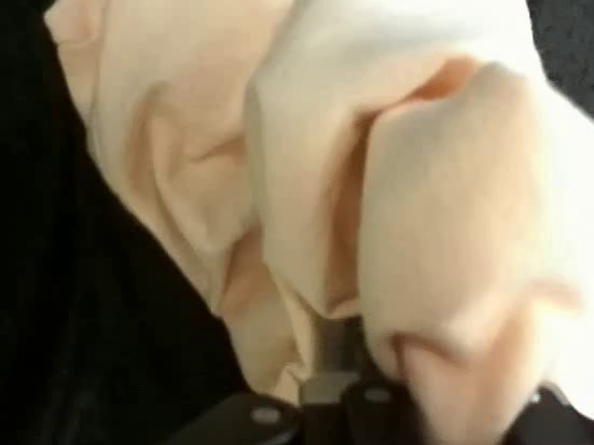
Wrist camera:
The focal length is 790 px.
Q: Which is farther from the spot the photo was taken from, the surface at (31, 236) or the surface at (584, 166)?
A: surface at (31, 236)
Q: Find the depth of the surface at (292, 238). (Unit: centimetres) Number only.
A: 15.2
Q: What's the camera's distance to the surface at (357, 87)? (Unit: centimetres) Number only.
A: 14.6
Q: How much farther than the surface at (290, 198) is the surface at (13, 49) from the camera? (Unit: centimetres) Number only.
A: 8.5
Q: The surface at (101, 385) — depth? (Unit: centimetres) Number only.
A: 25.5
